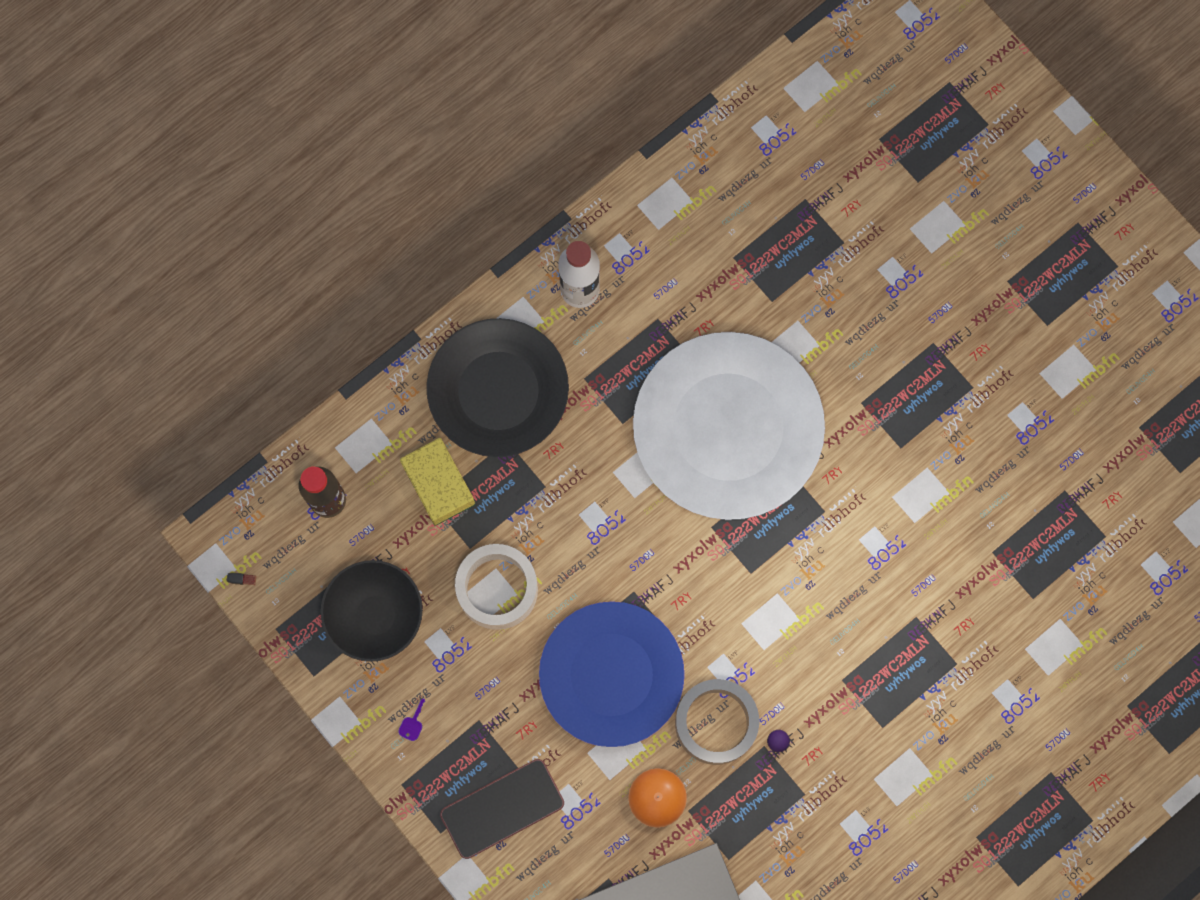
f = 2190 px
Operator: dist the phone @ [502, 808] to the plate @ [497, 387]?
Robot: 0.53 metres.
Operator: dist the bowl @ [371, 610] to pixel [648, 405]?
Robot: 0.43 metres.
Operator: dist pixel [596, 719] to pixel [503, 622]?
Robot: 0.17 metres.
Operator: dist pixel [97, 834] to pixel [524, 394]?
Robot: 1.12 metres.
